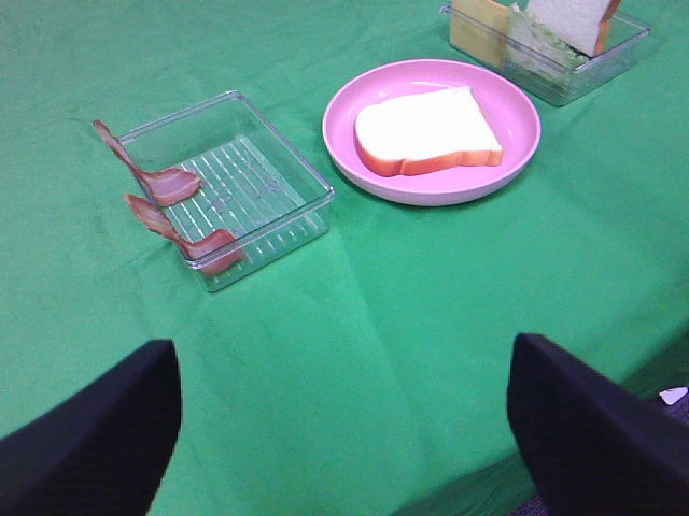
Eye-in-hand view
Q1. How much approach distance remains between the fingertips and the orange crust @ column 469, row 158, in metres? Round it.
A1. Looks like 0.40 m.

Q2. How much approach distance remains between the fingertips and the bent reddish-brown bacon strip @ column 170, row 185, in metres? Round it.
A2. Looks like 0.41 m.

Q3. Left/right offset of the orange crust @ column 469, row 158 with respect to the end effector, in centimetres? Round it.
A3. It's 13 cm to the right.

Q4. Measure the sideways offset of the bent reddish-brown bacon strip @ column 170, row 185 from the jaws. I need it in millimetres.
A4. Best guess: 163 mm to the left.

